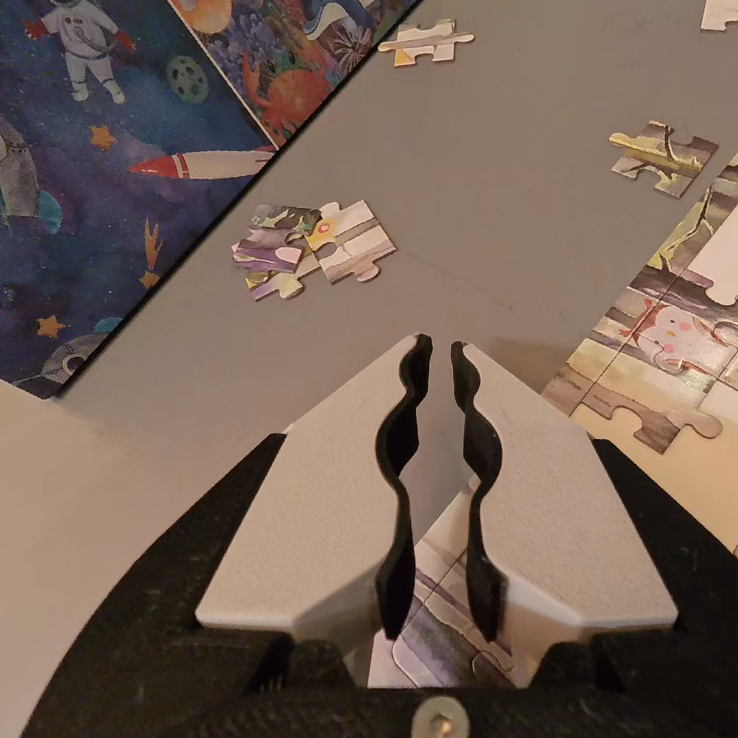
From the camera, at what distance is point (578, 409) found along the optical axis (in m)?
0.159

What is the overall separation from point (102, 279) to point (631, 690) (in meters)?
0.230

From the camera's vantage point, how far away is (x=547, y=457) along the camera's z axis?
0.086 m

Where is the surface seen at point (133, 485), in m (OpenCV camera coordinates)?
(-0.083, 0.045, 0.196)

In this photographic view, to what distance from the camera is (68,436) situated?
8.47 inches

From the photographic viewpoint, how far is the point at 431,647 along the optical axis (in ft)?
0.461

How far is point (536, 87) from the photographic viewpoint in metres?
0.233

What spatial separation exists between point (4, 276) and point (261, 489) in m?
0.167

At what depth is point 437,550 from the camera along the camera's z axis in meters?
0.153

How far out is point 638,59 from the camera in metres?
0.224

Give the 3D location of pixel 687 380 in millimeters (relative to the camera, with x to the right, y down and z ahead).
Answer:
(111, 4, 152)

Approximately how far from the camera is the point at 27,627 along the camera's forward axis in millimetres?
183

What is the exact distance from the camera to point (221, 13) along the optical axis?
8.86 inches

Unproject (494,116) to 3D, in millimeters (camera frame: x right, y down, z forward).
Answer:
(63, -119, 232)
